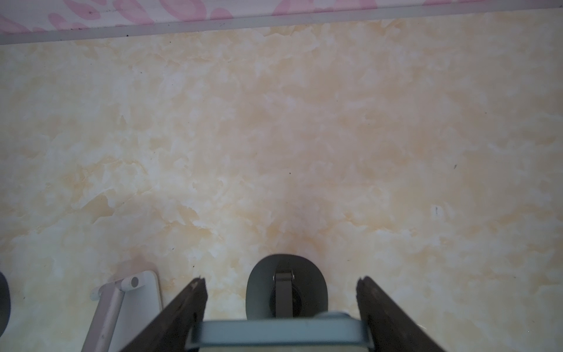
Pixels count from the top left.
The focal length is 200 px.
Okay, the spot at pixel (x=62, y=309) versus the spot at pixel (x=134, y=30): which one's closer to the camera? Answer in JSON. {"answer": "spot at pixel (x=62, y=309)"}
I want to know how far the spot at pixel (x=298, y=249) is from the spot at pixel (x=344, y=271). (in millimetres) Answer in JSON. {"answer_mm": 49}
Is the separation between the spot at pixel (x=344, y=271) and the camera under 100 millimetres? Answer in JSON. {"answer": false}
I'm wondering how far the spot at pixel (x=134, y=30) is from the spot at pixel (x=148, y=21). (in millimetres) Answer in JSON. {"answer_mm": 23}
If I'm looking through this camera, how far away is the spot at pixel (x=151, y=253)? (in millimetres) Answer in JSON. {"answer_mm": 220}
